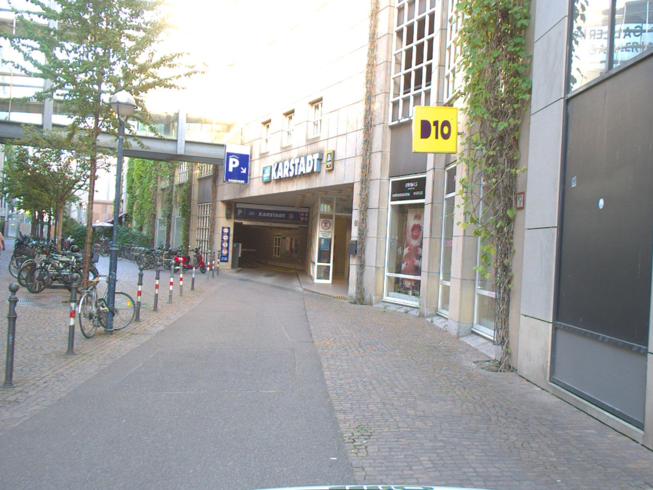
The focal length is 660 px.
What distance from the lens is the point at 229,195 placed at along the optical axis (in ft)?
99.8

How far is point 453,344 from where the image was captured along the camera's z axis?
35.8 ft

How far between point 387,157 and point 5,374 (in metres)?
11.7

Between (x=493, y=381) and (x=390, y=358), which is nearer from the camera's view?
(x=493, y=381)

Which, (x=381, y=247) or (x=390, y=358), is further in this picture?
(x=381, y=247)

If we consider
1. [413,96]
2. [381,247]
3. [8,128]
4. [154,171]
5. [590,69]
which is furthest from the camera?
[154,171]

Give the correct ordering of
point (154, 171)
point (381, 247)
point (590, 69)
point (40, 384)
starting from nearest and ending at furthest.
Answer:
point (590, 69)
point (40, 384)
point (381, 247)
point (154, 171)

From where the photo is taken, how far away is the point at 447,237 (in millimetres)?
14566

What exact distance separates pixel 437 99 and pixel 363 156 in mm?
3743

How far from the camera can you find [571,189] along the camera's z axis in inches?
279

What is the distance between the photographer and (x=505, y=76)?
8768 mm

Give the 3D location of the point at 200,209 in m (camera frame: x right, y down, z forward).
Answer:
(-6.95, -1.88, 36.60)

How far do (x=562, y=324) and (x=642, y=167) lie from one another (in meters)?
2.07

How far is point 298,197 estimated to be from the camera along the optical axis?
24691 mm

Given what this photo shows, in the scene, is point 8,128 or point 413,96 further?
point 8,128

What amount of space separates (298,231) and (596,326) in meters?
29.8

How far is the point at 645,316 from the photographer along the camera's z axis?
5472mm

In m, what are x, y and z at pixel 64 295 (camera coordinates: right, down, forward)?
(-6.74, 1.24, 17.18)

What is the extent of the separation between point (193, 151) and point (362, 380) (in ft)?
72.8

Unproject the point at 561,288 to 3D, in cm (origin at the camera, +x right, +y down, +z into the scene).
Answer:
(258, 45, 715)

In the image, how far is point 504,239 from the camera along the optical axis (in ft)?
29.1

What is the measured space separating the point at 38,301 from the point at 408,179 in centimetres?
928

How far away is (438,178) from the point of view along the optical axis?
1476 centimetres
